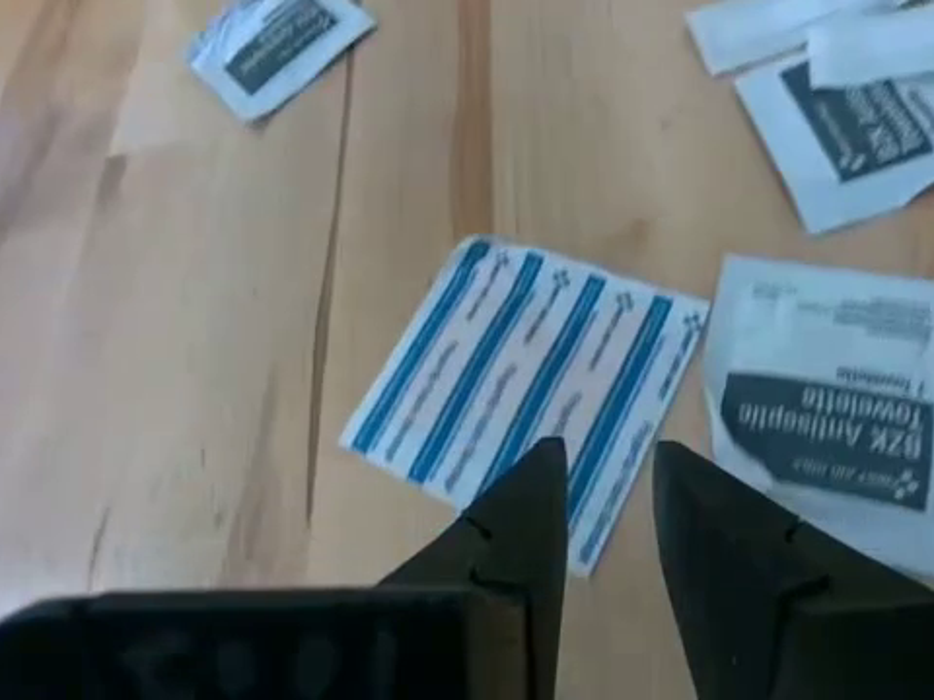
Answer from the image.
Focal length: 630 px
1. The blue-striped strip located at x=518, y=380: lateral and vertical shift needed to align the TCP?
1.8 centimetres left / 0.4 centimetres up
2. Along the direction of approach, how far does the white antiseptic packet located at x=851, y=397 lie ahead of the tips?
about 1.1 centimetres
3. Along the gripper's pointing direction, would the blue-striped strip located at x=518, y=380 lie beyond a 4 centimetres advance? True or false?
false
4. Compute the x-y correction (gripper frame, no approach) needed to point the gripper at the white antiseptic packet located at x=851, y=397.
4.5 centimetres right / 0.8 centimetres up
